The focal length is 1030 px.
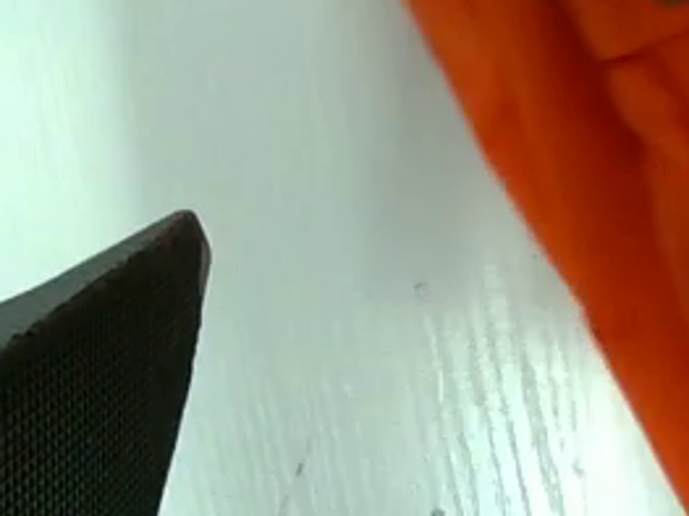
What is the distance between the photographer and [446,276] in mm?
263

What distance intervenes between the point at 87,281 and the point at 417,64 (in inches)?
6.37

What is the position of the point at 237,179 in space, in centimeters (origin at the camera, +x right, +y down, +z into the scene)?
(-2.9, -2.1, 28.1)

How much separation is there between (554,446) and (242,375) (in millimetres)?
84

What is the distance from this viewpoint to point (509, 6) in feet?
0.65

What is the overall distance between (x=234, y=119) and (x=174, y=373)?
154 mm

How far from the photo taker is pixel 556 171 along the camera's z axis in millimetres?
202

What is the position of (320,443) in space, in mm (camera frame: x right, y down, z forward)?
(-6, 47, 277)

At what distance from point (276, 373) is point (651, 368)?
10.8 centimetres

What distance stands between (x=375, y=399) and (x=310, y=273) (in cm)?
3.6

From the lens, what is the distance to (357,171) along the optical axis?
27.1cm

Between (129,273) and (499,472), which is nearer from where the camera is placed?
(129,273)

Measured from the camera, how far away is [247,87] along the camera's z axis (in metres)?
0.28

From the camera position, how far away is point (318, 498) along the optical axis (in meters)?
0.28

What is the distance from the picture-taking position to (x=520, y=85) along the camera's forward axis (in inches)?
7.95

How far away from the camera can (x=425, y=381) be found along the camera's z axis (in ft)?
0.88

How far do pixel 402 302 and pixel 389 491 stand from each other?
4.7cm

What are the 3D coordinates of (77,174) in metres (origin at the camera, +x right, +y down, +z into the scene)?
(-0.072, -0.023, 0.294)

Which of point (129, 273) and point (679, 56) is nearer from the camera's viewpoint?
point (129, 273)

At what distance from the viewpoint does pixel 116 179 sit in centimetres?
29.1
